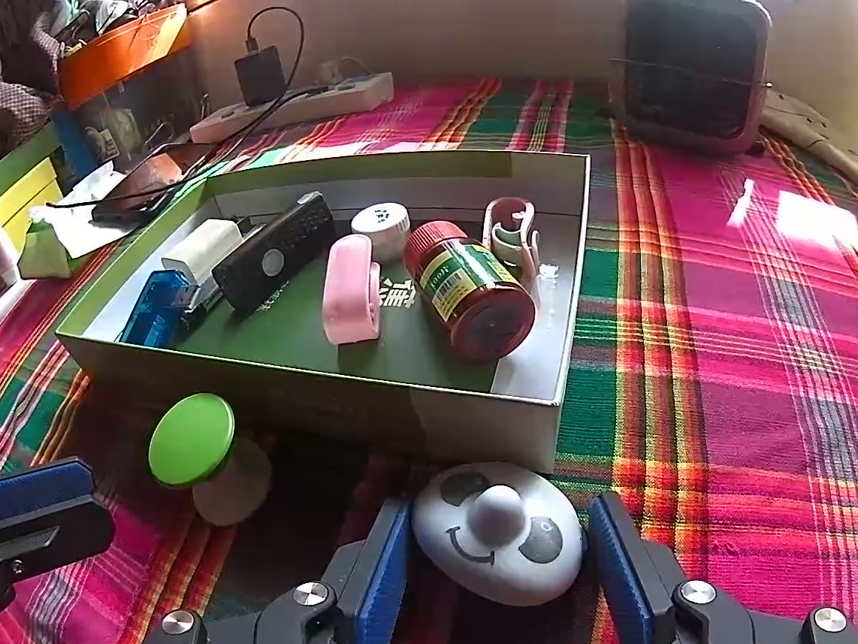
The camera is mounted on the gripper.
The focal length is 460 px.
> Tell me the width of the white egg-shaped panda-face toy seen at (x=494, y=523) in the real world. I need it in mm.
approx. 44mm
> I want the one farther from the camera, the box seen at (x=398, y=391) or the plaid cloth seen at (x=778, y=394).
the plaid cloth
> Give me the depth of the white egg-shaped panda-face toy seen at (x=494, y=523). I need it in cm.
approx. 10.2cm
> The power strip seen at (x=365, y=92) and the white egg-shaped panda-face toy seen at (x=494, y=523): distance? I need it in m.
approx. 0.446m
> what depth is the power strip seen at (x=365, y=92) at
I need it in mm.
approx. 378mm
